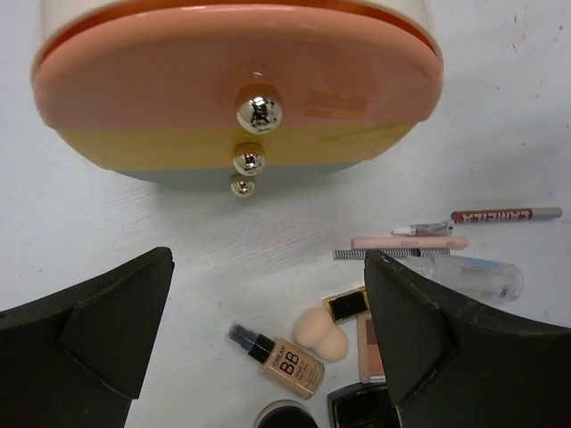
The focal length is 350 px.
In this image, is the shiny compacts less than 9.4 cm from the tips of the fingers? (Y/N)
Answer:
N
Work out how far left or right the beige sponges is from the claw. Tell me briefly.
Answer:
From here, 4.5 cm right.
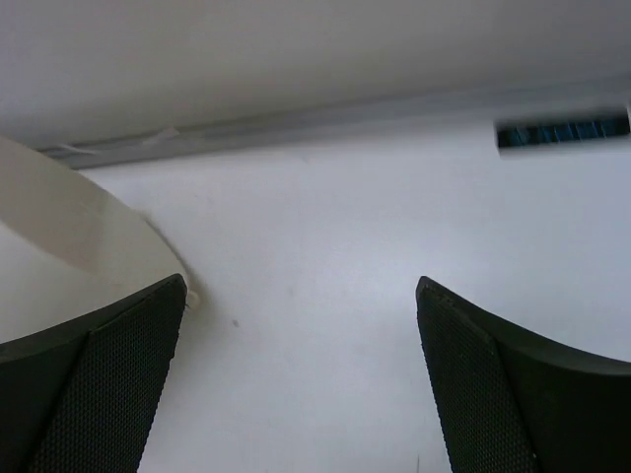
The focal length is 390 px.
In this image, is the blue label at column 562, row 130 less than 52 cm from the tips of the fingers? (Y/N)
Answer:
Y
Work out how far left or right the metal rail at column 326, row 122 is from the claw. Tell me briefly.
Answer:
From here, 1.7 cm right.
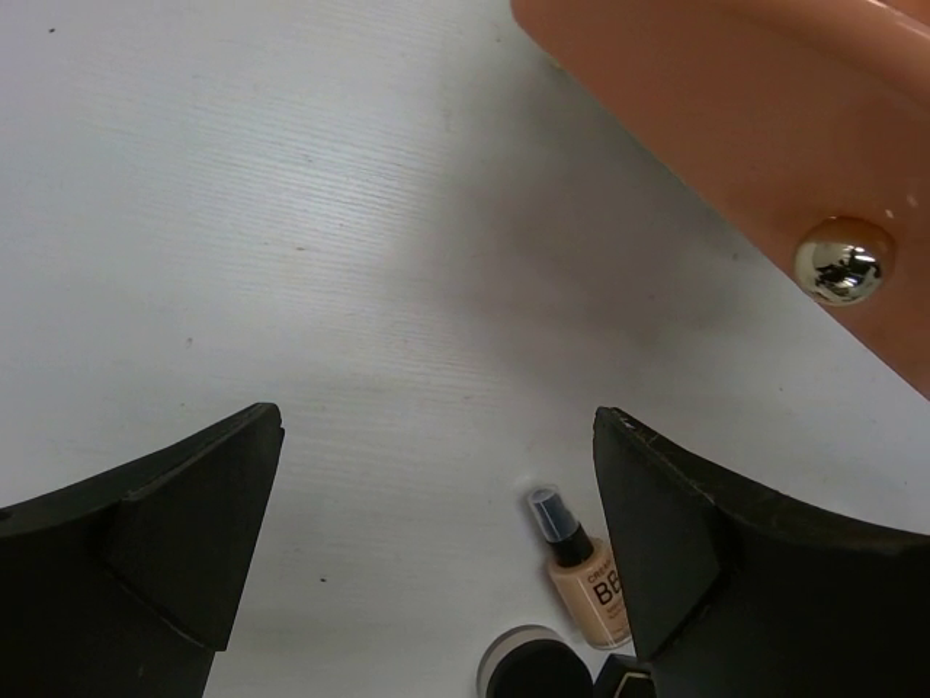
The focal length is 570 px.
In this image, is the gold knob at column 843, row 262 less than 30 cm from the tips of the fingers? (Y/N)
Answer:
Y
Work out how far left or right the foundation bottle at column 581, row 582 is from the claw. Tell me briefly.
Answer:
From here, 7.5 cm right.
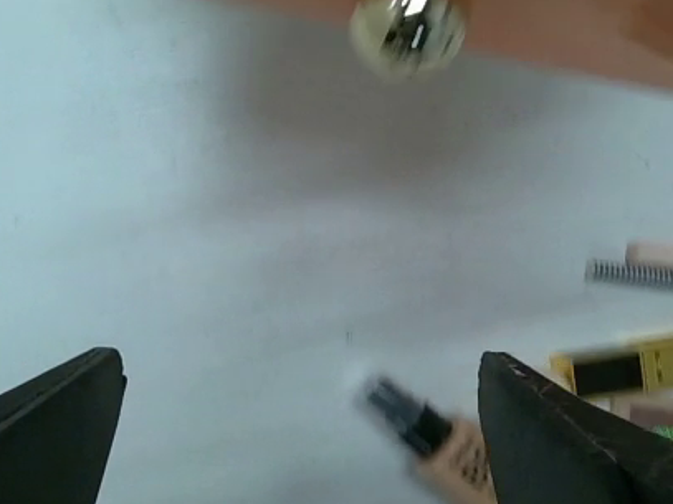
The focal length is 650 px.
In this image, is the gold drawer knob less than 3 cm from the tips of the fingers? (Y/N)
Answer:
N
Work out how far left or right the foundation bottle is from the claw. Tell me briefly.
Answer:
From here, 6.1 cm right.
